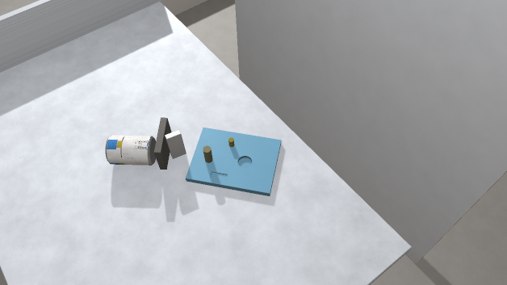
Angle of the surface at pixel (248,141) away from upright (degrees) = 90
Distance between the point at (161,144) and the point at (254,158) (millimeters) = 235
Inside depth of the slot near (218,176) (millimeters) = 3
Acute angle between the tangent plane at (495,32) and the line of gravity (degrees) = 0
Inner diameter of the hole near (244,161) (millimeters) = 36
